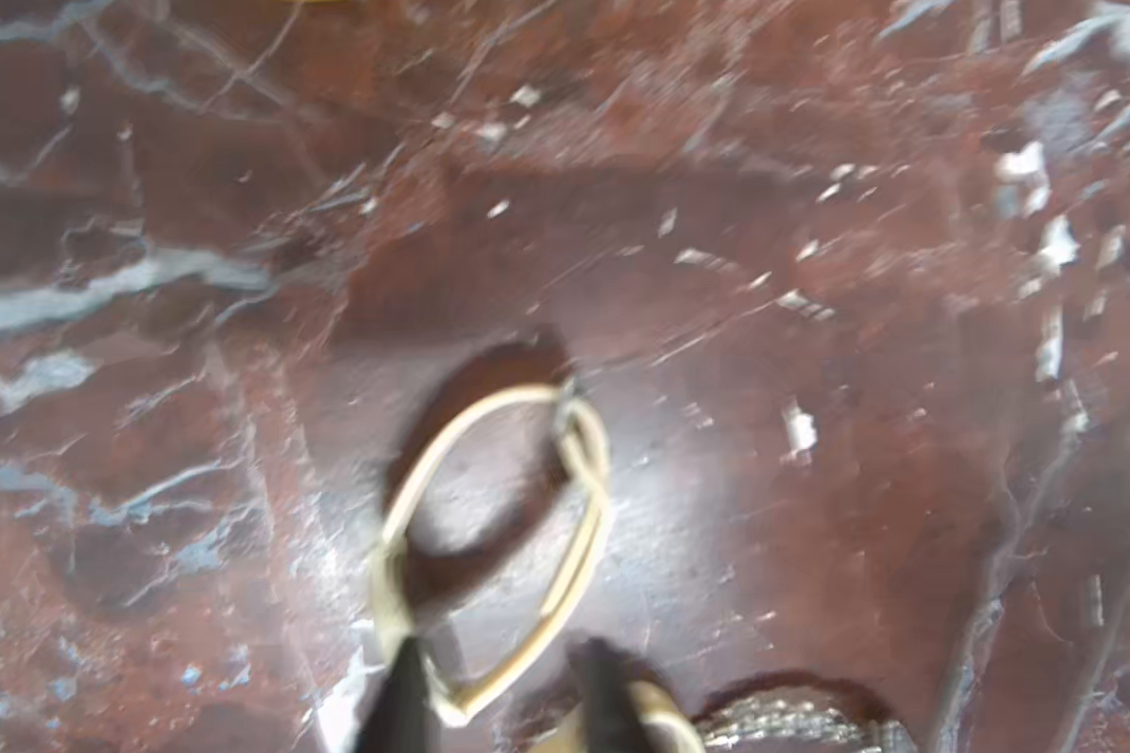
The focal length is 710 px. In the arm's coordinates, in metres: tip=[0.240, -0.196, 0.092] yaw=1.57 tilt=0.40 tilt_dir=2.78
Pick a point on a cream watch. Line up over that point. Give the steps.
Cream watch: at (557, 610)
Going straight down, the gripper lands at: (464, 457)
Offset right in the picture ≈ 0.024 m
Offset up in the picture ≈ -0.039 m
Picture right, in the arm's axes = (cos(yaw), sin(yaw)) = (cos(1.57), sin(1.57)) = (0.001, 1.000)
Picture up, in the arm's axes = (-sin(yaw), cos(yaw)) = (-1.000, 0.001)
Move = offset right × picture right + offset up × picture up = 0.024 × (0.001, 1.000) + (-0.039) × (-1.000, 0.001) = (0.039, 0.024) m
Goal = tip + move = (0.240, -0.196) + (0.039, 0.024) = (0.279, -0.172) m
Length of the move = √(0.039² + 0.024²) = 0.046 m
Lined up before the move (within 0.02 m)? 0.046 ≥ 0.02, so no
